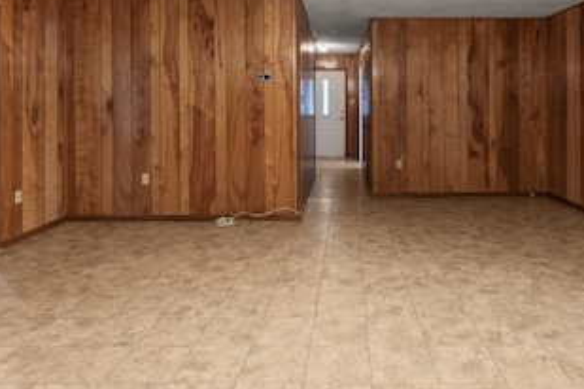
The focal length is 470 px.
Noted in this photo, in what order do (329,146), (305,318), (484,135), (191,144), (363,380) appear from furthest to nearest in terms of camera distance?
(329,146)
(484,135)
(191,144)
(305,318)
(363,380)

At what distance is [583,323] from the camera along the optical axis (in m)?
2.66

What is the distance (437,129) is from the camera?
637 centimetres

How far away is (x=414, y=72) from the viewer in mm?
6254

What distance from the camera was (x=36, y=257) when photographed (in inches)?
164

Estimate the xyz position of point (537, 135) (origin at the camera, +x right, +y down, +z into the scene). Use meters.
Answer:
(3.40, -0.85, 6.21)

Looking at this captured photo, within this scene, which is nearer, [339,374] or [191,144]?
[339,374]

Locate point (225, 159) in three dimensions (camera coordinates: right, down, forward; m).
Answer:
(-0.69, -0.42, 5.16)

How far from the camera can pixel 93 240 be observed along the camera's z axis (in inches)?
182

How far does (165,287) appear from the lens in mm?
3424

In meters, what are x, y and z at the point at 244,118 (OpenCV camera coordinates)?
(-0.49, -0.86, 5.06)

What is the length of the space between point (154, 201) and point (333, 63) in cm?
656

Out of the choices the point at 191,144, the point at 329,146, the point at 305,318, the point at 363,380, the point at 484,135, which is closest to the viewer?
the point at 363,380

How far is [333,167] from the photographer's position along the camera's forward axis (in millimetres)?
9583

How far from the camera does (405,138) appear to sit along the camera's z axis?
253 inches

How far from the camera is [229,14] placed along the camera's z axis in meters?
4.87

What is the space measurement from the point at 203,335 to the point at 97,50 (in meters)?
3.66

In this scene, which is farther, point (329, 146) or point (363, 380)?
point (329, 146)

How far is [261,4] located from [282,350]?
3644 mm

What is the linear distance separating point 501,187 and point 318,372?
506cm

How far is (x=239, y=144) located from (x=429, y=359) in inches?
130

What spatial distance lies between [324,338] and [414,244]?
1.92 metres

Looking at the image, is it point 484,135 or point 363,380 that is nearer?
point 363,380
